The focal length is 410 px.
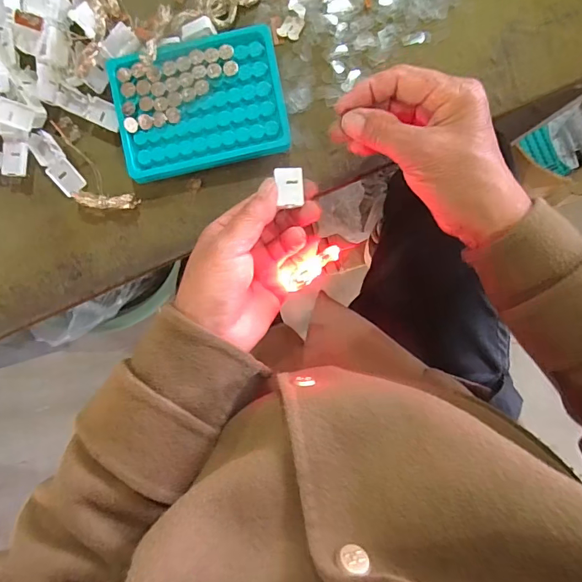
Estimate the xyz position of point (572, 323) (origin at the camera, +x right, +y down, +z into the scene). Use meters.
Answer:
(0.176, 0.020, 0.258)

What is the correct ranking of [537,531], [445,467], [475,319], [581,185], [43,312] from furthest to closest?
1. [581,185]
2. [475,319]
3. [43,312]
4. [445,467]
5. [537,531]

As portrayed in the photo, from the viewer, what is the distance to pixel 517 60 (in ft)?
1.054

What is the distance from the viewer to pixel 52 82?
324 mm

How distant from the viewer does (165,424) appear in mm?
251

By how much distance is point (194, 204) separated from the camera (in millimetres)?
340

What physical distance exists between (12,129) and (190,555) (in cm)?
32.7

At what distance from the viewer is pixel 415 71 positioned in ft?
0.821

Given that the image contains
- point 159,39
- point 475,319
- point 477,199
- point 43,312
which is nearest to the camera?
point 477,199

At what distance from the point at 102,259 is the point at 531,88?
0.372m

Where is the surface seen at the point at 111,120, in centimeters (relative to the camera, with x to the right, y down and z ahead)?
(-14.5, -13.8, 33.3)

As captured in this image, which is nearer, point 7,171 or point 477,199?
point 477,199

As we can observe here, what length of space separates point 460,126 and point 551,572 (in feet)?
0.729

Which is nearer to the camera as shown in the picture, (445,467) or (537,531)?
(537,531)

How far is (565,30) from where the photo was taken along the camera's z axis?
32.2 centimetres

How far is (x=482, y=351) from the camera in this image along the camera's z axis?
0.408m

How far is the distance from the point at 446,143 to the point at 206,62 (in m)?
0.191

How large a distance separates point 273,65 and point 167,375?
0.798ft

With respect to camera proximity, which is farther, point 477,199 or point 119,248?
point 119,248

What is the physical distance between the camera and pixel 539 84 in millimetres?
324

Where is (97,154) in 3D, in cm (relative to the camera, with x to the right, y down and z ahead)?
(-15.8, -11.2, 33.8)

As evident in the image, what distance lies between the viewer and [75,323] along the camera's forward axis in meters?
0.850
